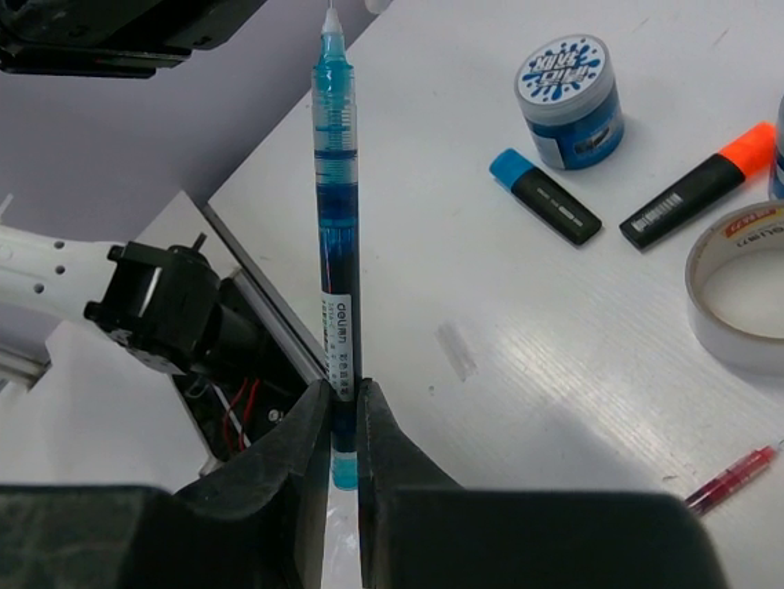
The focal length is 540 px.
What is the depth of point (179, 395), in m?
0.534
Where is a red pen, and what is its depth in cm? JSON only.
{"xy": [757, 461], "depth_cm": 27.8}
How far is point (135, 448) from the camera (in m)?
0.535
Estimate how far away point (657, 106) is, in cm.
39.7
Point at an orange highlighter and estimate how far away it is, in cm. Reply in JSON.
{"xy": [744, 157], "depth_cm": 33.5}
